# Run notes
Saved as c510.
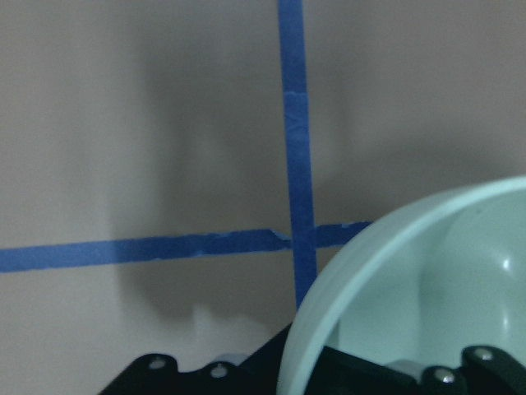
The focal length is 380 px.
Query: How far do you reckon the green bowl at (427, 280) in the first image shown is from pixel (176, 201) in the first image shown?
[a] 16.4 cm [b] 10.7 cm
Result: b
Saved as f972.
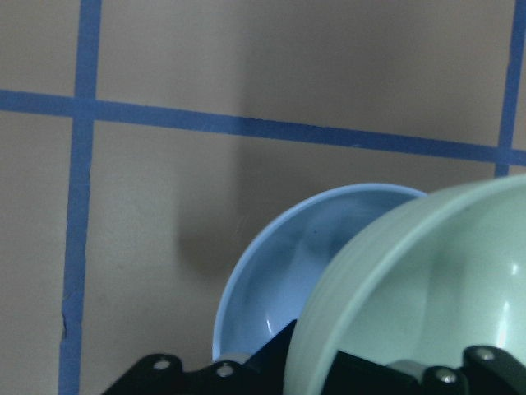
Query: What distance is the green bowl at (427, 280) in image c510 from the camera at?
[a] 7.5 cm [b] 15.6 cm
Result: b
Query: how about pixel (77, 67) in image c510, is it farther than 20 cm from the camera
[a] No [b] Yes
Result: a
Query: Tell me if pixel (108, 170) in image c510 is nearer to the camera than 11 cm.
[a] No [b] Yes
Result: a
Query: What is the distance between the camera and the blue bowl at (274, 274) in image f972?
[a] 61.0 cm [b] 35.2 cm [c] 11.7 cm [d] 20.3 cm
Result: d
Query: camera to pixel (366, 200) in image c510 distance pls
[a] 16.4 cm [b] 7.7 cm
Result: a
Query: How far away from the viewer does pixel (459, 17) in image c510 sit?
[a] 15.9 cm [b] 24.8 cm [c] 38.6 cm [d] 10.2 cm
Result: a
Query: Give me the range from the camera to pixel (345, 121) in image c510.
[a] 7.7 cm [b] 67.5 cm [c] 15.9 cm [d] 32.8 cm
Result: c
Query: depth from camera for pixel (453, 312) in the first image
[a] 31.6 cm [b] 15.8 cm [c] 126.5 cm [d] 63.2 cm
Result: b
